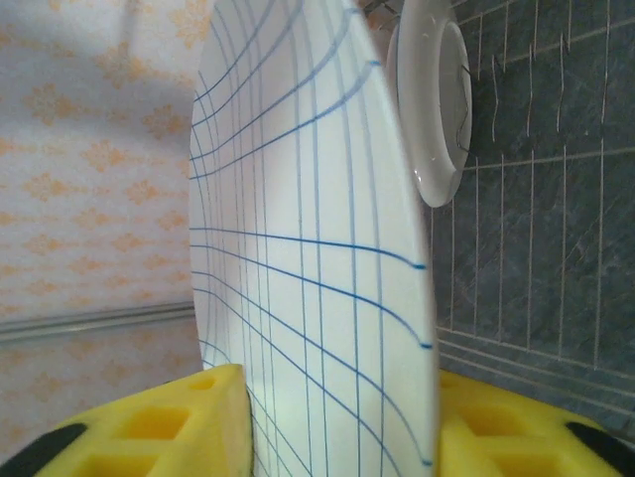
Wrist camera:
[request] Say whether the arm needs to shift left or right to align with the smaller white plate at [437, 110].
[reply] The answer is right.
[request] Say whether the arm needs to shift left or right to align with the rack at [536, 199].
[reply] Confirmed: right.
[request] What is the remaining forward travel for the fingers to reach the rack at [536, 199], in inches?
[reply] Estimated 12.4 inches.
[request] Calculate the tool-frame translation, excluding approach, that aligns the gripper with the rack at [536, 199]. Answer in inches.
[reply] Move the gripper 8.9 inches right and 2.8 inches down.
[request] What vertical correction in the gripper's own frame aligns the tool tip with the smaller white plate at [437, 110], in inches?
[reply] You'd move 1.0 inches up.
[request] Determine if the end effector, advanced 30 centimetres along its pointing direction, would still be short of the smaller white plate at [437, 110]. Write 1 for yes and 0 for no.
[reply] 0
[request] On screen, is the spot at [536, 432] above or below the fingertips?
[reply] The spot at [536, 432] appears below the fingertips in the picture.
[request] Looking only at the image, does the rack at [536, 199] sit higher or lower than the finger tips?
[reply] In the image, the rack at [536, 199] appears higher than the finger tips.
